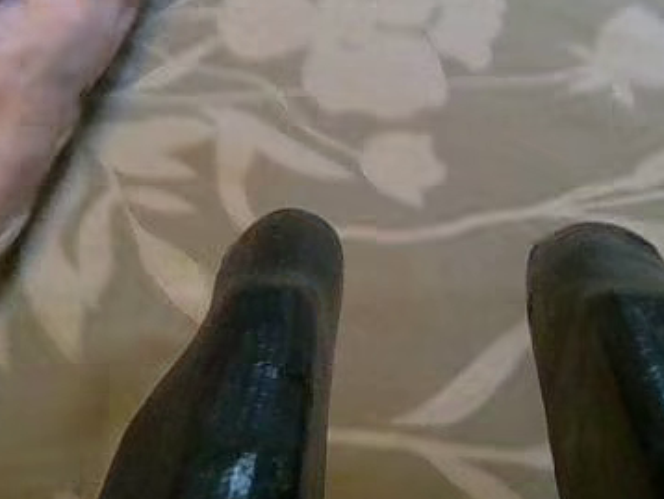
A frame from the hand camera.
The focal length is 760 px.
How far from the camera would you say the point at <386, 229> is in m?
0.221
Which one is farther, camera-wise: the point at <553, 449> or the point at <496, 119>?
point at <496, 119>
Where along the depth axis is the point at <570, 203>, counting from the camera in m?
0.219
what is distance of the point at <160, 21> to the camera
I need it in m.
0.258
